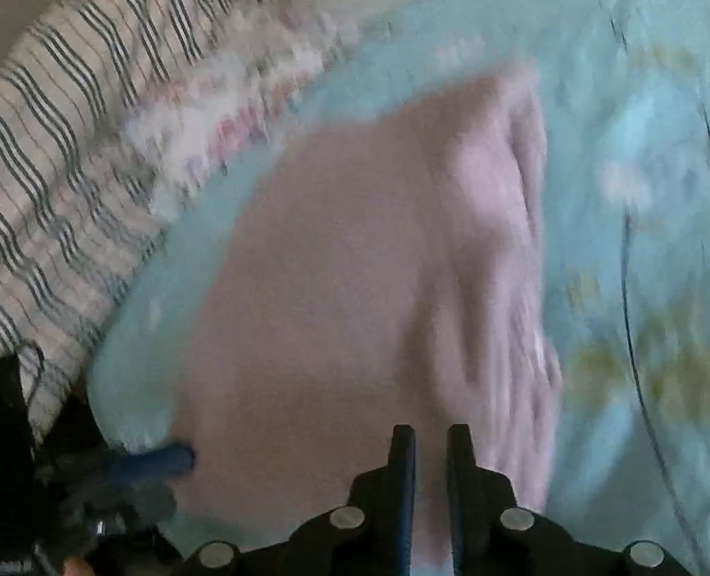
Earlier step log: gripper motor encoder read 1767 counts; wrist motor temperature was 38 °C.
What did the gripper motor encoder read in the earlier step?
The gripper motor encoder read 1767 counts.

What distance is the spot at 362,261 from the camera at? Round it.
Around 20 centimeters.

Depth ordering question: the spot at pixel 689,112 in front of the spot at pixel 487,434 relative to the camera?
No.

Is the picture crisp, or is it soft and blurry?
The picture is soft and somewhat blurry.

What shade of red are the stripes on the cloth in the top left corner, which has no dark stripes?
It does have dark stripes, on a pale background.

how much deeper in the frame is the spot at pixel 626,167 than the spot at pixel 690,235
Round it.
Around 5 centimeters.

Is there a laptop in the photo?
No, there isn't.

